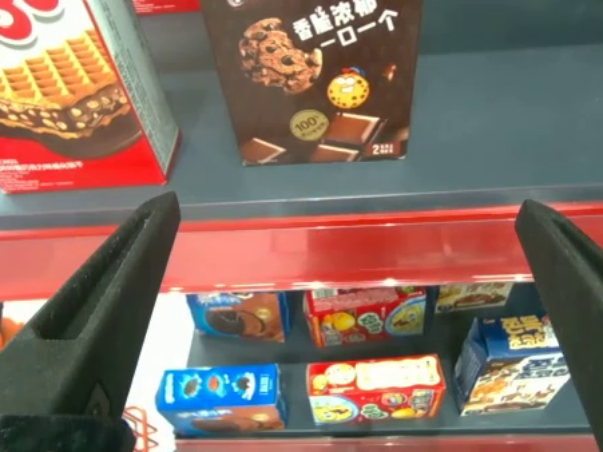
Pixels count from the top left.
Determine whether the cookie box at pixel column 313, row 71 is positioned at a distance of less than 10cm from the camera.
No.
Give me the depth of point column 443, row 48.
30.1cm.
Which one is closer up, point column 79, row 185 or point column 207, row 373?
Point column 79, row 185.
Estimate the depth separation of point column 217, row 377 relative to the wafer box at pixel column 44, row 83.
29.8cm.
How far into the scene is point column 214, row 387, counting from the camera?
48.5cm.
Estimate how far from the lens point column 357, row 245 is.
21.7cm.
i need the depth for point column 245, row 383
48.6cm.
I need the actual distance from the wafer box at pixel column 44, row 83 to the cookie box at pixel column 313, row 71, not the on-screen one.
11.8cm.
